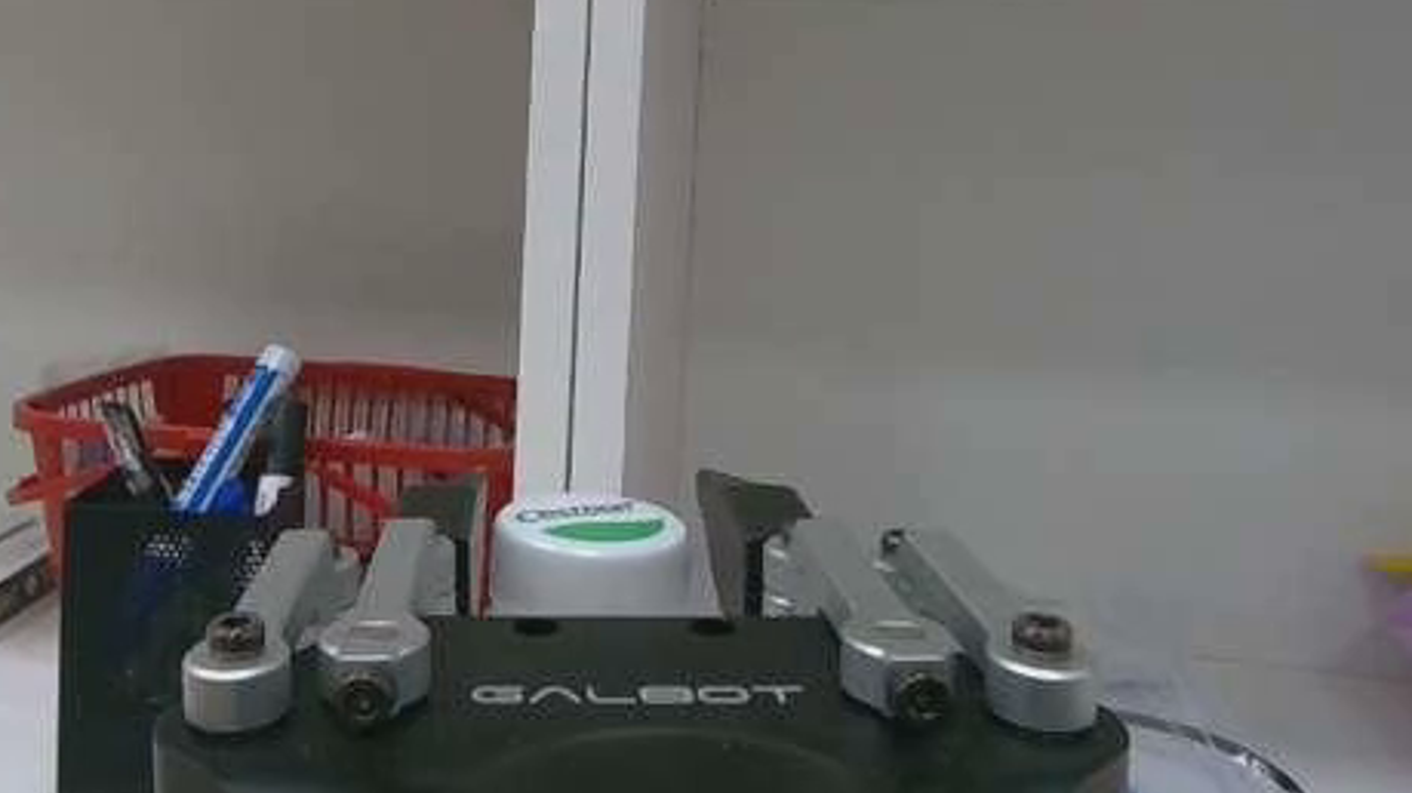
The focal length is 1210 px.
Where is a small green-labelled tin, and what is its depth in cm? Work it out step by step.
Position in the image: (589, 551)
Edge pixels: (493, 556), (687, 556)
Size in the image = 687 - 493 = 194 px
Real size ~ 3.0 cm
Depth = focal length * real size / size in the image = 1210 * 3.0 / 194 = 18.7 cm
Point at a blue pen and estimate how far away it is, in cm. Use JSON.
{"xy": [235, 428], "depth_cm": 46.9}
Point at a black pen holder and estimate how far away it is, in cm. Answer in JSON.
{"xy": [158, 653], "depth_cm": 41.3}
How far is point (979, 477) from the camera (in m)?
0.615
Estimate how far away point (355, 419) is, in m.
0.670
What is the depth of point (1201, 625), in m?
0.597
